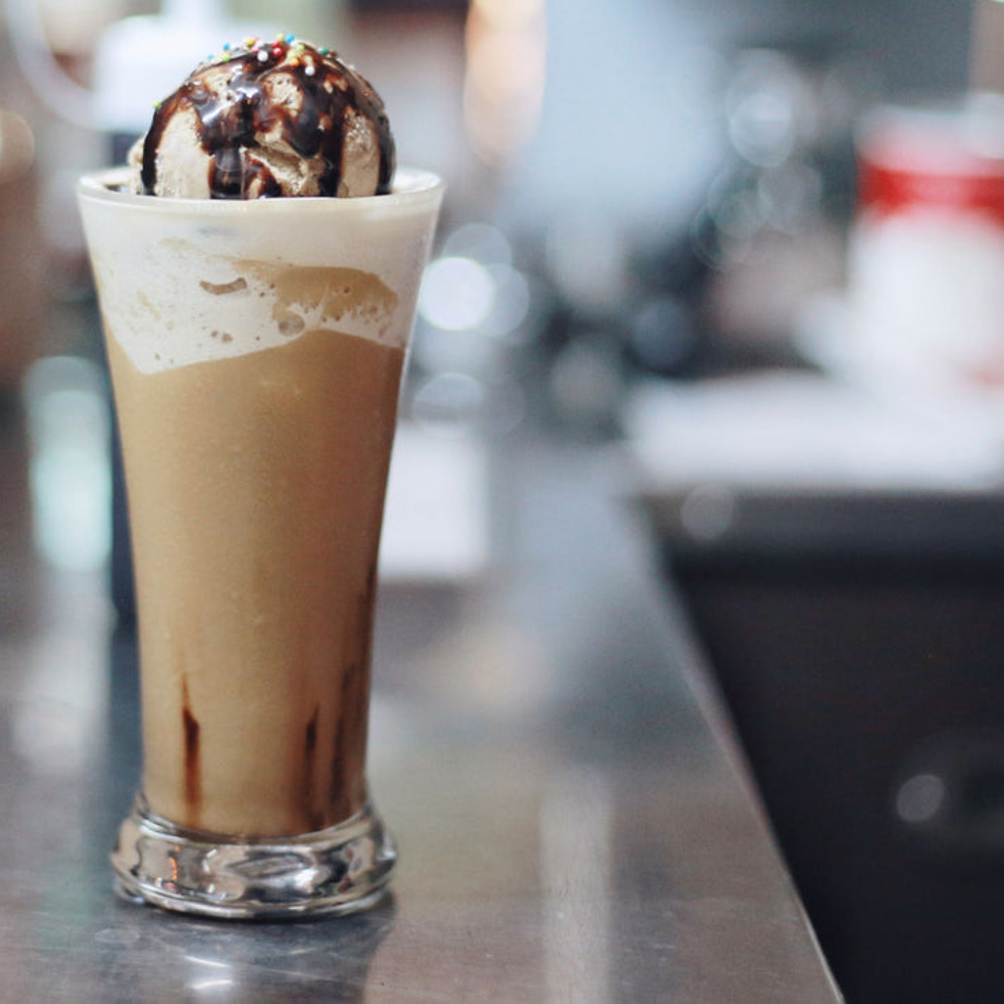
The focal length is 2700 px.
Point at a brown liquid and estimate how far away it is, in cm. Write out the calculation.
Position in the image: (256, 575)
Edges: (246, 834), (274, 348)
Size in pixels = sqrt((274 - 246)^2 + (834 - 348)^2) = 487 px
Physical size ≈ 11.4 cm
Distance = focal length * physical size / size in pixels = 2700 * 11.4 / 487 = 63.2 cm
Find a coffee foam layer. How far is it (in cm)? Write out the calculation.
Position in the image: (253, 273)
Edges: (96, 281), (424, 257)
Size in pixels = sqrt((424 - 96)^2 + (281 - 257)^2) = 329 px
Physical size ≈ 7.5 cm
Distance = focal length * physical size / size in pixels = 2700 * 7.5 / 329 = 61.6 cm
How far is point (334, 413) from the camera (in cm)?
62.4
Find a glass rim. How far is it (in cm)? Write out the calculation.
Position in the image: (394, 201)
Edges: (79, 195), (439, 195)
Size in pixels = 439 - 79 = 360 px
Physical size ≈ 8.3 cm
Distance = focal length * physical size / size in pixels = 2700 * 8.3 / 360 = 62.3 cm
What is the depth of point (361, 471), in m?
0.634
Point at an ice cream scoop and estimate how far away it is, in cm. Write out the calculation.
Position in the image: (267, 129)
Edges: (135, 145), (385, 117)
Size in pixels = sqrt((385 - 135)^2 + (145 - 117)^2) = 252 px
Physical size ≈ 5.8 cm
Distance = focal length * physical size / size in pixels = 2700 * 5.8 / 252 = 62.1 cm
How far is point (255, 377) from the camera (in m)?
0.618
